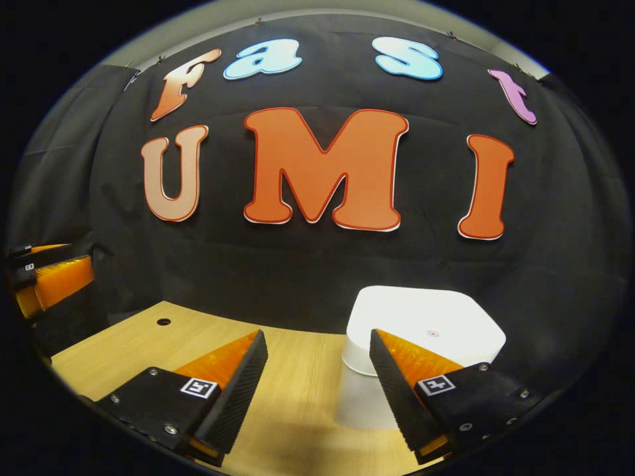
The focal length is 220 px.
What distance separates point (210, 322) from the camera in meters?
0.583

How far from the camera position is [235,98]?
0.377 meters

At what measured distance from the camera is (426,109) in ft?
1.152

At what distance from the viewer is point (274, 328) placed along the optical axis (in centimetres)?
59.4

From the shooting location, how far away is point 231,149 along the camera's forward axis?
42.2cm

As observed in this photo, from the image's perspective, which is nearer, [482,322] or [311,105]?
[482,322]

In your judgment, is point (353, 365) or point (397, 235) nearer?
point (353, 365)

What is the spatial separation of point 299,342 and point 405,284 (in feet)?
1.108

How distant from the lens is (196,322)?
57.0 centimetres

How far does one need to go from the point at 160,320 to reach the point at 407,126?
966 millimetres

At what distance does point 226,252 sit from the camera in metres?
0.521

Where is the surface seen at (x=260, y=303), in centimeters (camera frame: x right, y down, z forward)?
(-16.5, 21.3, 56.8)

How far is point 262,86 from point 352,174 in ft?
1.115

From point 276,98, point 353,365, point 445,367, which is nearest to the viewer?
point 445,367

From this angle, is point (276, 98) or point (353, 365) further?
point (276, 98)

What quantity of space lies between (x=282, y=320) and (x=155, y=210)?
0.551 m

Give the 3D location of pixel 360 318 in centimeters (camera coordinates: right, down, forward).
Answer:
(5.8, 12.2, 26.1)

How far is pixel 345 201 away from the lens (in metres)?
0.440

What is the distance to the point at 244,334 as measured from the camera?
1.773 ft

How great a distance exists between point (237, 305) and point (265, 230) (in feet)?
0.980

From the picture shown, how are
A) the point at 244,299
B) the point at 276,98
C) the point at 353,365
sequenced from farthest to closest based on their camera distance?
the point at 244,299 > the point at 276,98 > the point at 353,365

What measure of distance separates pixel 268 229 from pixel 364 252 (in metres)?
0.227

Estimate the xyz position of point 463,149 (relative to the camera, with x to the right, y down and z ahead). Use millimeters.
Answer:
(341, -238, 365)
